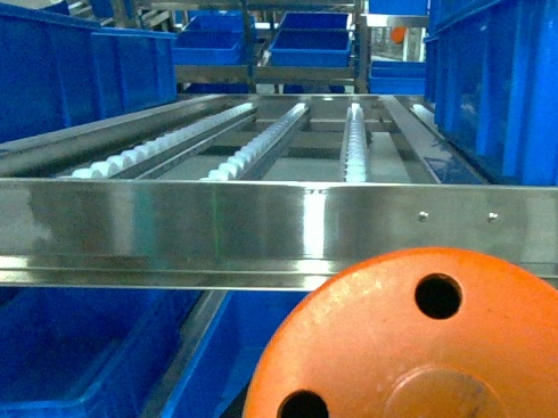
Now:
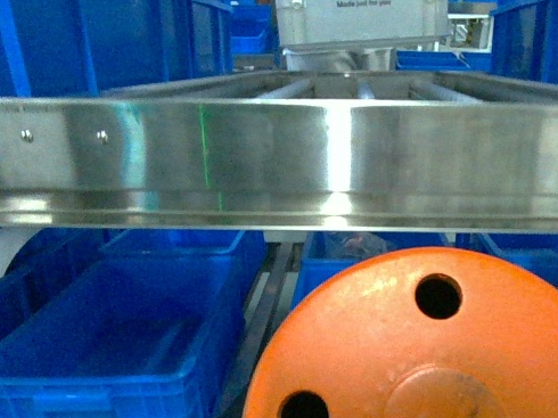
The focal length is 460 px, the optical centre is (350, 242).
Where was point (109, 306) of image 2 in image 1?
[50, 324]
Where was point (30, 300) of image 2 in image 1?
out of view
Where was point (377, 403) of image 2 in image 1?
moved
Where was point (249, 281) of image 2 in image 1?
[193, 298]
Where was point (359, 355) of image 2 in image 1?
moved
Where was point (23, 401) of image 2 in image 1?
out of view
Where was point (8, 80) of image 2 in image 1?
out of view
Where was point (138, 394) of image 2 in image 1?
out of view
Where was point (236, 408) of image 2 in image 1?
on the gripper
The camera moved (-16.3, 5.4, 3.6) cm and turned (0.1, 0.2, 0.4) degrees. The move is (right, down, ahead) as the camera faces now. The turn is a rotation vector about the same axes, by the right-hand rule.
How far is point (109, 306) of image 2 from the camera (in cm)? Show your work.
Same point in image 1: (50, 324)
Lens distortion: small
With the camera's turn undone = (50, 324) rotated by (-0.1, -0.2, -0.4) degrees = (48, 327)
Disparity in x = 48 − 109 = -61 px
Pixels from centre = 48 − 350 = -302 px
Depth = (focal length × move right − pixels from centre × move ahead) ÷ disparity = (460 × (-16.3) − (-302) × 3.6) ÷ (-61) = (-7498 − (-1087.2)) ÷ (-61) = -6410.8 ÷ (-61) = 105.1 cm
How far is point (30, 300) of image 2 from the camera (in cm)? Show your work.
Same point in image 1: out of view, so can't triangulate
Depth ≈ 100.9 cm
